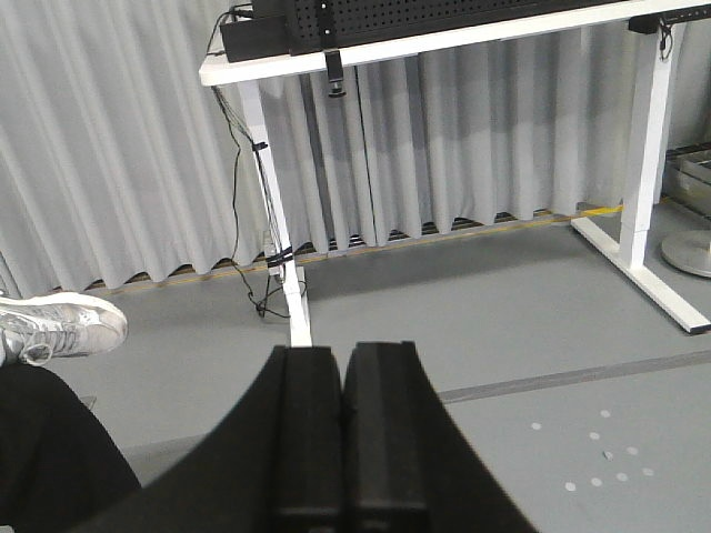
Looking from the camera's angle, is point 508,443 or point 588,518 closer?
point 588,518

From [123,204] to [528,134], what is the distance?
142.5cm

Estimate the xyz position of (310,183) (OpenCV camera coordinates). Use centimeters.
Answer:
(-11.3, -20.2, 190.6)

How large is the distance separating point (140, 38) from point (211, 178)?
0.485 metres

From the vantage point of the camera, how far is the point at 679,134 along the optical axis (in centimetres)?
217.0

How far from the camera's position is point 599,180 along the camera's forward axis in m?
2.055

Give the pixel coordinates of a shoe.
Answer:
(62, 324)

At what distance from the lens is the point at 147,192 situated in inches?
75.66

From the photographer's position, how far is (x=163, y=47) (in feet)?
5.685

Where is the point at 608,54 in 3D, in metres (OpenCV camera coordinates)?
(0.885, -0.625, 1.847)

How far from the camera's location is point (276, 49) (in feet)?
3.594

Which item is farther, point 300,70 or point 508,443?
point 508,443

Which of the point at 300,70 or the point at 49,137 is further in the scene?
the point at 49,137

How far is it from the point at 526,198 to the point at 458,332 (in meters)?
0.700

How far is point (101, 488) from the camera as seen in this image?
0.726 m

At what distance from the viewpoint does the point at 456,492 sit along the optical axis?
75 millimetres

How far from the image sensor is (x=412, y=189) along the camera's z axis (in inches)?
77.11

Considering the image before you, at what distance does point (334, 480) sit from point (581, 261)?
6.234 ft
